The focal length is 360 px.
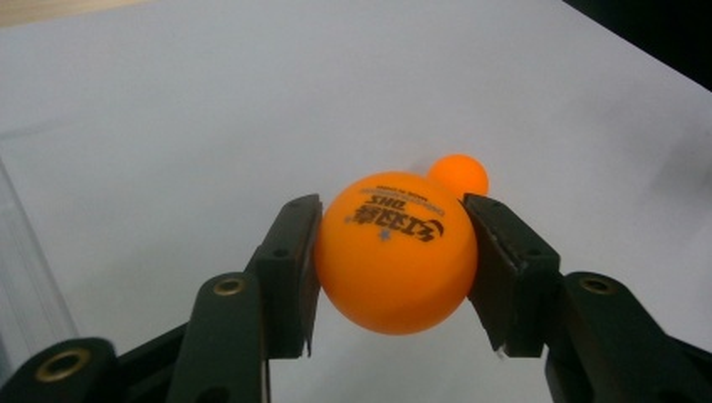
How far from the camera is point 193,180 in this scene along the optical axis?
0.722 feet

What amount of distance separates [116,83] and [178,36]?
0.068 m

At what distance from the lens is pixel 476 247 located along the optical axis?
0.074 metres

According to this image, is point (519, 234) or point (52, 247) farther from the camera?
point (52, 247)

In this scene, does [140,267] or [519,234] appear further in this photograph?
[140,267]

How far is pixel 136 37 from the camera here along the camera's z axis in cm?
27.8

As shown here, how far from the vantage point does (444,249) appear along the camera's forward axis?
6.8 centimetres

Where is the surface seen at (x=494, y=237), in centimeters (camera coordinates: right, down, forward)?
(2.6, 0.7, 6.8)

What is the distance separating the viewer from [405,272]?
6.7 cm

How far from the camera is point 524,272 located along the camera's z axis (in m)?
0.060

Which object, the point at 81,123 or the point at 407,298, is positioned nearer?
the point at 407,298

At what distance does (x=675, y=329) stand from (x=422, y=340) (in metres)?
0.173

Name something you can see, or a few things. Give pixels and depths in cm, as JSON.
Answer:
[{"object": "orange ping-pong ball", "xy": [395, 251], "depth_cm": 6.8}]

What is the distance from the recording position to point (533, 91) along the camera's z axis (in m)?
0.342

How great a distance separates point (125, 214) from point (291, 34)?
20.6 cm

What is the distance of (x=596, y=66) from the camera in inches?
15.40

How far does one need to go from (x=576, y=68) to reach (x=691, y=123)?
0.125 metres

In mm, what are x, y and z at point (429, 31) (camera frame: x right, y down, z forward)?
(75, -171, 365)
